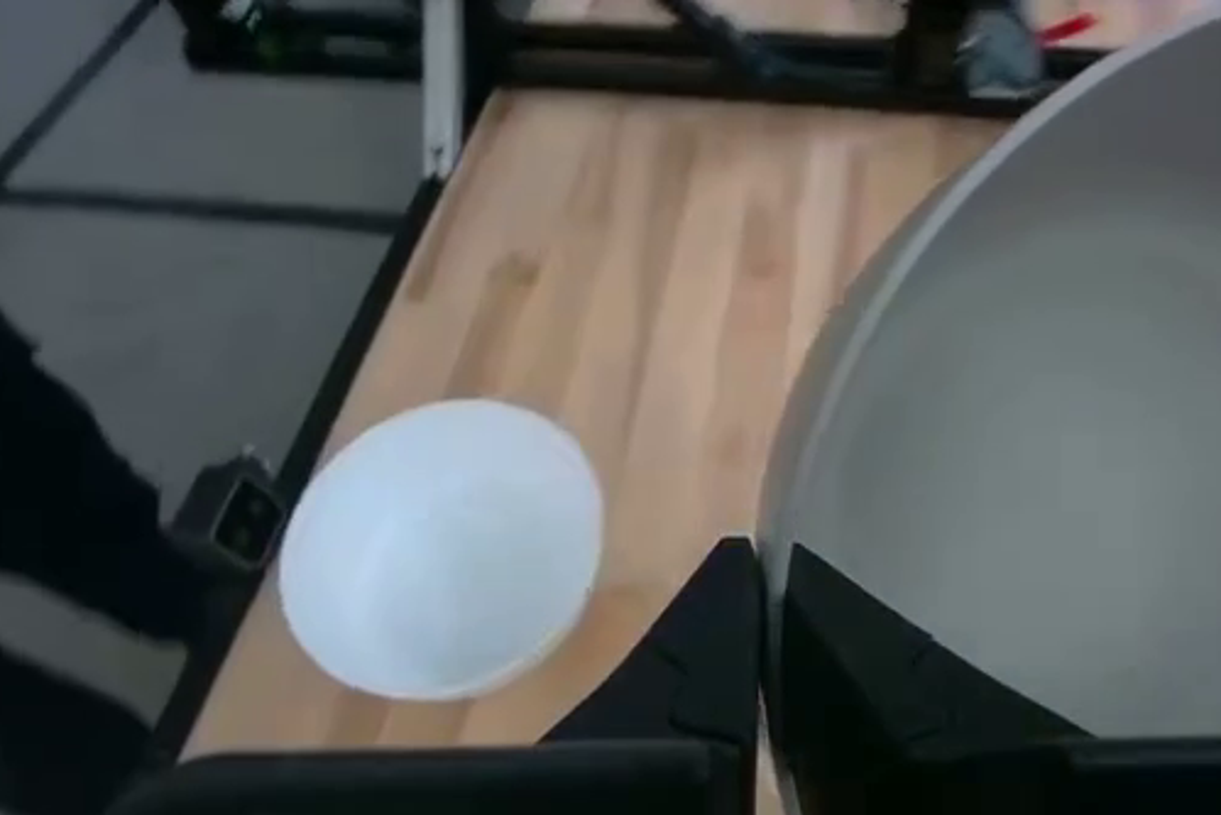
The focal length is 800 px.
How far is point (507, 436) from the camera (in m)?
0.429
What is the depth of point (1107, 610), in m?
0.153
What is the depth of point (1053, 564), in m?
0.150
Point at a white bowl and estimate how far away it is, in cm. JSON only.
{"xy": [444, 542], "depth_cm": 44.6}
